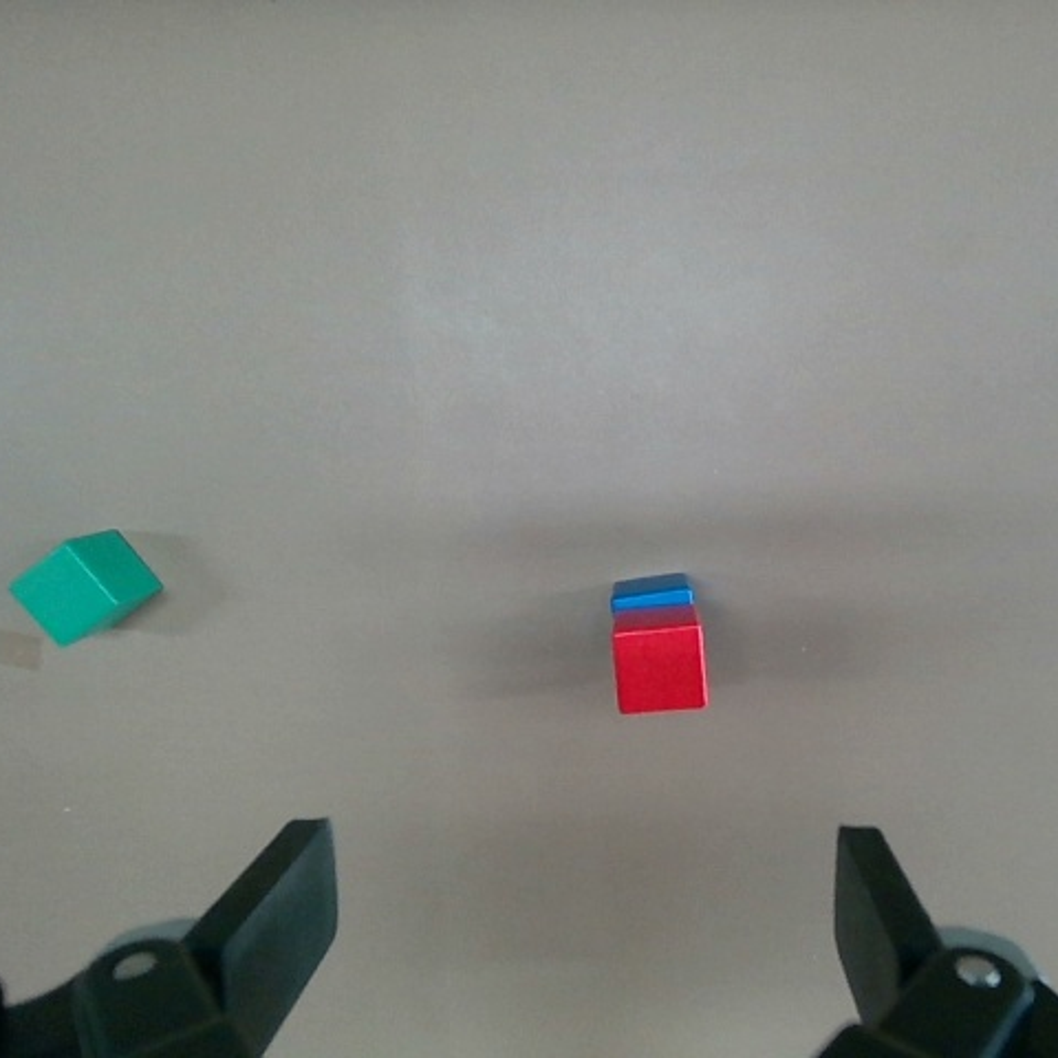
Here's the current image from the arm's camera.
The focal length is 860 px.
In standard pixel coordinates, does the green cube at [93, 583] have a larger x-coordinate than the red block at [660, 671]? no
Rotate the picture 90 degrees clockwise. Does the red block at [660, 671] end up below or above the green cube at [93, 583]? below
